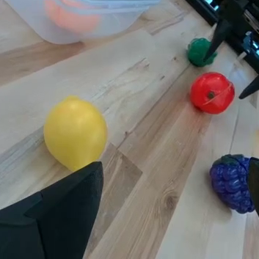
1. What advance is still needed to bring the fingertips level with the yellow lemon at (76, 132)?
about 4.7 centimetres
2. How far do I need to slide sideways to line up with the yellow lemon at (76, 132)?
left 5.8 centimetres
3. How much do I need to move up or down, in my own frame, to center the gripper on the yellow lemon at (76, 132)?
up 0.1 centimetres
